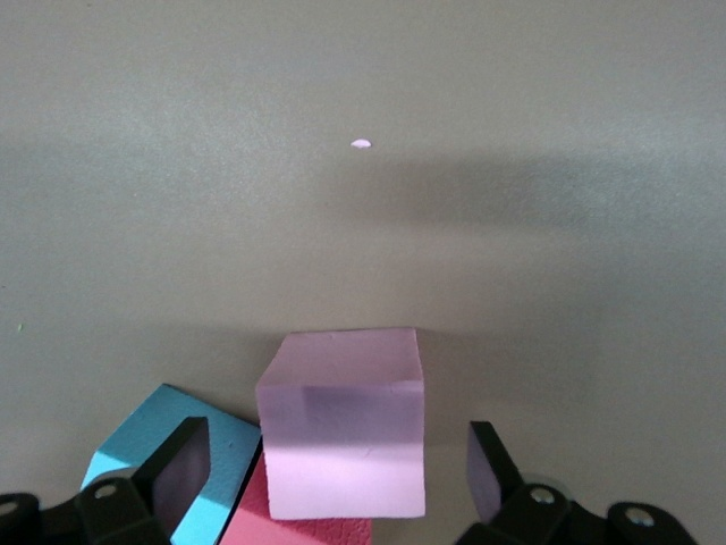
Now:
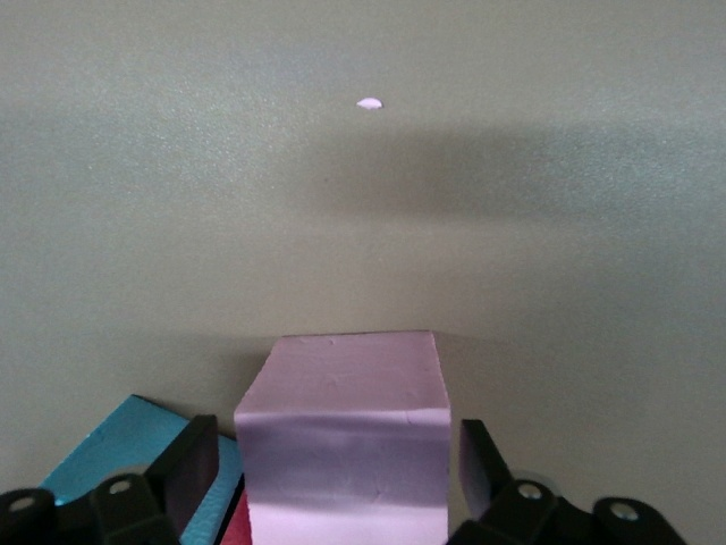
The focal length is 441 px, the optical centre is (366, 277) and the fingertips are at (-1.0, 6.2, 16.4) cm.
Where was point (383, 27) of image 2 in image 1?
[372, 85]
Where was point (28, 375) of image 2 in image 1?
[77, 366]
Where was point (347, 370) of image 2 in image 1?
[344, 356]
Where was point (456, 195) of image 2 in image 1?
[431, 216]
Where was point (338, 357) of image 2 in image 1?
[337, 347]
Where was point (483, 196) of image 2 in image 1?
[453, 217]
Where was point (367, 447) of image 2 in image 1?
[360, 413]
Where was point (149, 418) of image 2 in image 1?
[178, 403]
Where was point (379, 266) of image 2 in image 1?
[370, 274]
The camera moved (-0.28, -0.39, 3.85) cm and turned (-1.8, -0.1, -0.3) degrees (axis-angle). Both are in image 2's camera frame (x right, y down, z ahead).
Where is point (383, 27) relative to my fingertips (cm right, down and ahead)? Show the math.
In image 1: (372, 85)
Lens distortion: small
Corrected for the turn = (372, 85) rotated by (1.8, 0.1, 0.3) degrees = (374, 68)
Parallax in y = 68 - 27 = 41 px
Pixels from centre = 68 - 277 = -209 px
Depth = (focal length * move down - pixels from centre * move ahead) / parallax = (441 * (-0.39) - (-209) * 3.85) / 41 = (-171.99 - (-804.65)) / 41 = 632.66 / 41 = 15.4 cm
Right of the camera = (x - centre x) * depth / focal length = (383 - 366) * 15.4 / 441 = 0.6 cm
Down from the camera = (y - centre y) * depth / focal length = (27 - 277) * 15.4 / 441 = -8.7 cm
Offset = (right, down, depth) - fingertips = (0.6, -8.7, 15.4) - (-1.0, 6.2, 16.4) = (1.6, -14.9, -1.0) cm
Is that point where the fingertips would close? no
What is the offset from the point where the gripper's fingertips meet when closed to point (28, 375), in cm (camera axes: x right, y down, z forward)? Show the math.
In image 1: (77, 366)
Lens distortion: small
Corrected for the turn = (77, 366) rotated by (1.8, 0.1, 0.3) degrees = (79, 350)
Parallax in x = 79 - 28 = 51 px
Pixels from centre = 79 - 366 = -287 px
Depth = (focal length * move right - pixels from centre * move ahead) / parallax = (441 * (-0.28) - (-287) * 3.85) / 51 = (-123.48 - (-1104.95)) / 51 = 981.47 / 51 = 19.2 cm
Right of the camera: about -14.9 cm
Down from the camera: about 4.3 cm
Offset = (right, down, depth) - fingertips = (-14.9, 4.3, 19.2) - (-1.0, 6.2, 16.4) = (-13.9, -1.9, 2.8) cm
Is that point where the fingertips would close? no
